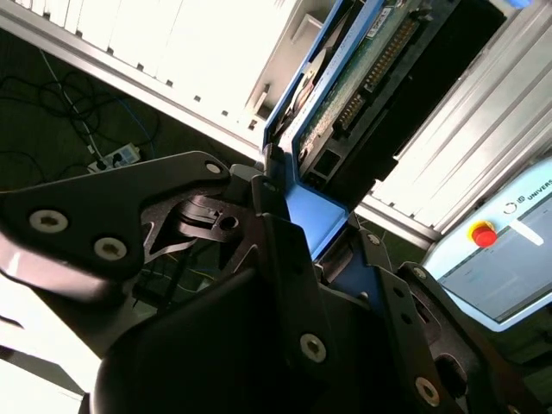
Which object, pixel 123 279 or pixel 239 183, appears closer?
pixel 123 279

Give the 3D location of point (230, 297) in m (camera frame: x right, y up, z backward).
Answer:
(-0.010, -0.020, -0.076)

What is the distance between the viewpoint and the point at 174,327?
6.4 centimetres

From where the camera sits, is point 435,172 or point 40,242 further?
point 435,172

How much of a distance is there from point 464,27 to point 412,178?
42.0 centimetres

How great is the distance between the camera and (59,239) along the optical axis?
0.211ft

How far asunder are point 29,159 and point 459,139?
1600 mm

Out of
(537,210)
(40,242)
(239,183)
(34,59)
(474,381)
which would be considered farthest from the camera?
(34,59)

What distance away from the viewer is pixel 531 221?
1.581 feet

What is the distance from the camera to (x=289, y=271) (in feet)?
0.267

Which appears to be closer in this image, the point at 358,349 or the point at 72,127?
the point at 358,349

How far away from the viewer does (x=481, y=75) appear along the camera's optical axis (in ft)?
1.376

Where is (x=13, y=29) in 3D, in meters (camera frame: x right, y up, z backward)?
(-0.319, 0.214, -0.412)

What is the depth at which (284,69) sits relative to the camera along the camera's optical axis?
41.9cm

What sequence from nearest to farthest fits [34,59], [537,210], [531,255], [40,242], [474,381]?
[40,242]
[474,381]
[537,210]
[531,255]
[34,59]

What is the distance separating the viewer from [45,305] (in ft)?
0.207

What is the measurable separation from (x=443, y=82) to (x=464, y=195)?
1.503 ft

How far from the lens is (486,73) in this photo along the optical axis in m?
0.418

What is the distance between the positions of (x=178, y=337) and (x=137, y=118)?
55.48 inches

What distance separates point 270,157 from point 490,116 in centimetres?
42.1

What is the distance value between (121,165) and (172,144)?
0.234 meters

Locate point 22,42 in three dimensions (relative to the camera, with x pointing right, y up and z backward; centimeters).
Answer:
(-89.7, 58.0, -120.2)

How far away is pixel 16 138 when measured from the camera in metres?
1.374
